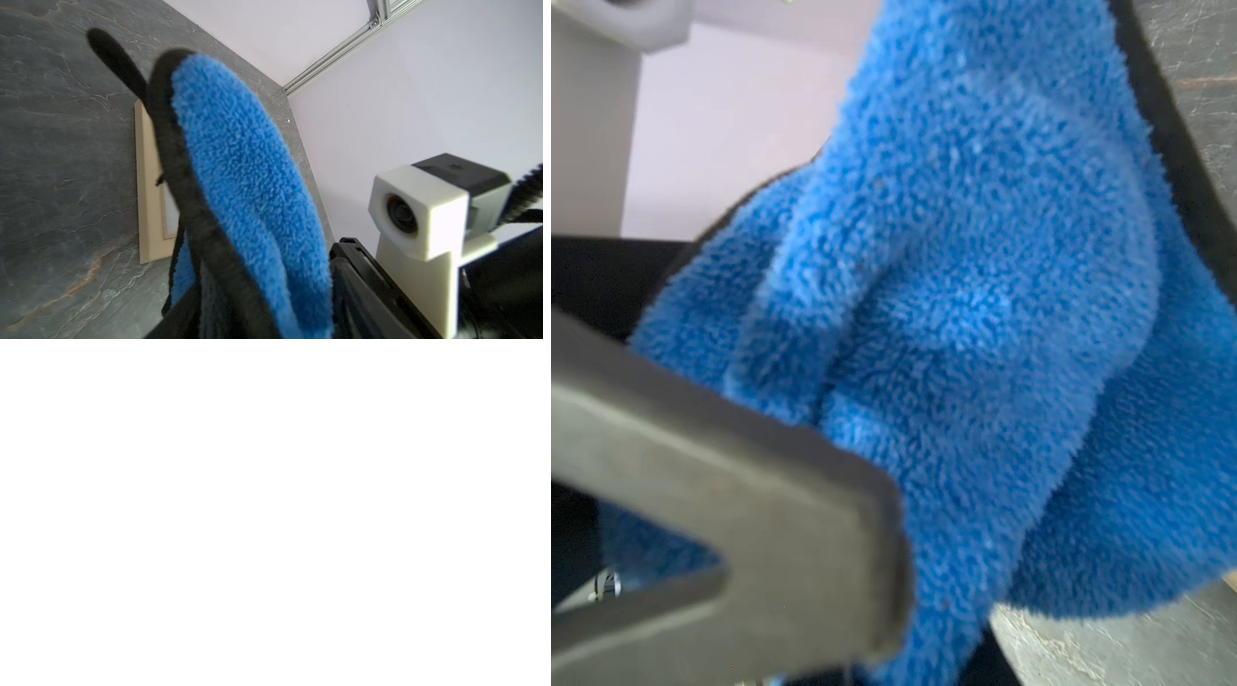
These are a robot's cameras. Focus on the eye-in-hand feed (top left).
how far to the cloth seen at (249,176) from the fingertips
[cm]
5.8
